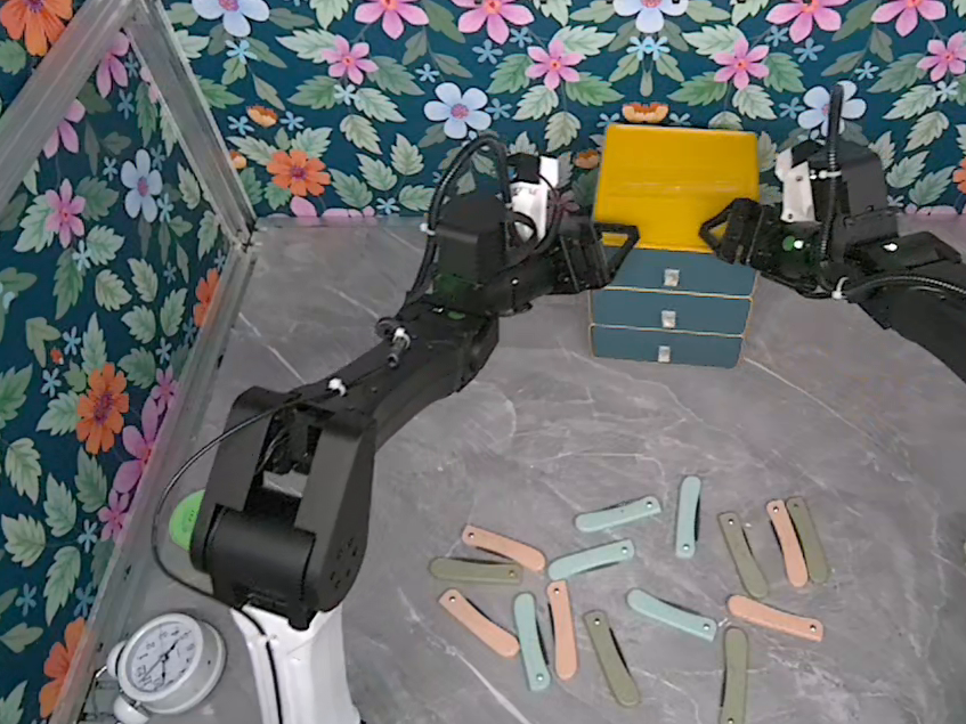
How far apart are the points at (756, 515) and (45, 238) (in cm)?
80.8
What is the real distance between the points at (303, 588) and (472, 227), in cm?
33.0
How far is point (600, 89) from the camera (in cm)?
109.4
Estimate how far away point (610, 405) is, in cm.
103.1
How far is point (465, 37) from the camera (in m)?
1.035
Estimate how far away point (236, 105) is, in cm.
111.2
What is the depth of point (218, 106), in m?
1.107
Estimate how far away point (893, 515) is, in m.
0.941
